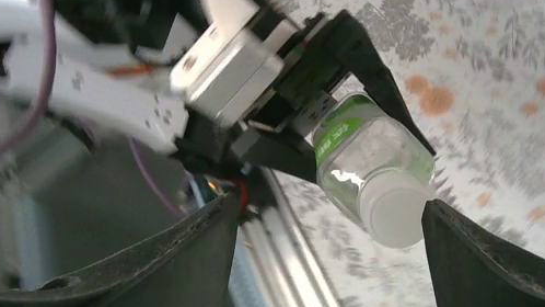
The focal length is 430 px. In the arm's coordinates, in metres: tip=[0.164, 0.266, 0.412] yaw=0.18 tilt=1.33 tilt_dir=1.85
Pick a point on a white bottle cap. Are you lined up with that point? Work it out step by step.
White bottle cap: pixel (394, 199)
Going straight down, the gripper lands at: (372, 239)
Offset right in the image ~ 0.012 m
Offset up in the image ~ 0.016 m
Image right, in the arm's axes = (cos(yaw), sin(yaw)) = (cos(0.18), sin(0.18)) = (0.984, 0.179)
Image up, in the arm's axes = (-sin(yaw), cos(yaw)) = (-0.179, 0.984)
Move = offset right * image right + offset up * image up = 0.012 * (0.984, 0.179) + 0.016 * (-0.179, 0.984) = (0.009, 0.018) m
New position = tip + move = (0.164, 0.266) + (0.009, 0.018) = (0.173, 0.284) m
Length of the move = sqrt(0.009**2 + 0.018**2) = 0.02012 m
Lined up (within 0.02 m)? 0.02012 >= 0.02, so no
